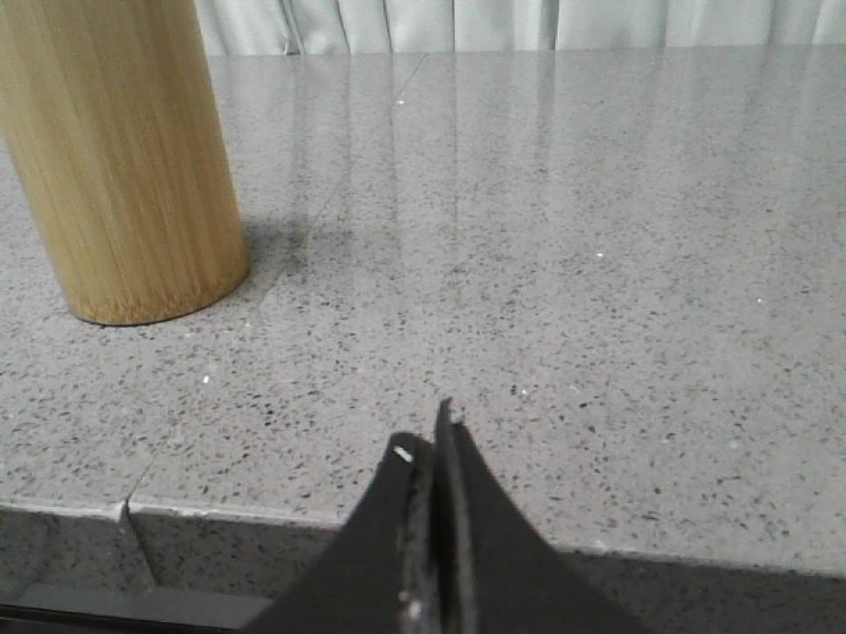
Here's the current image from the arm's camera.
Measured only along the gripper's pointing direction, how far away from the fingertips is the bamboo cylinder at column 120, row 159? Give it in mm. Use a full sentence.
Depth-wise, along the approach, the bamboo cylinder at column 120, row 159 lies in front of the fingers by 142 millimetres.
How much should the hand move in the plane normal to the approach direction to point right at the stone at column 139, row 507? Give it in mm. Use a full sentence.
To line the gripper up with the stone at column 139, row 507 in its own frame, it should move 85 millimetres left and 53 millimetres down.
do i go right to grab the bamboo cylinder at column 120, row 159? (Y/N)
N
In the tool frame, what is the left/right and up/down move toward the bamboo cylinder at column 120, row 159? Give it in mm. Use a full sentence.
The sideways and vertical offset from the gripper's axis to the bamboo cylinder at column 120, row 159 is 112 millimetres left and 36 millimetres up.
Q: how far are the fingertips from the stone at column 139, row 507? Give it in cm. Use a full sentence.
From the fingertips, the distance to the stone at column 139, row 507 comes to 11.6 centimetres.
